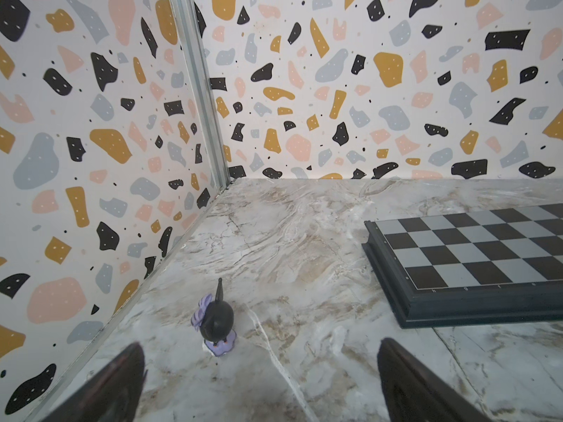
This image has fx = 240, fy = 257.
Query: distance from camera to the chessboard seen at <489, 251>? (Unit: m) Digits only.
Result: 0.263
Query: What distance separates the little black-and-purple figurine seen at <215, 321> from the camera? (Unit: m) Digits only.
Result: 0.207
Query: At what distance from the camera does the surface at <351, 83> appear? (Unit: m) Digits only.
Result: 0.466
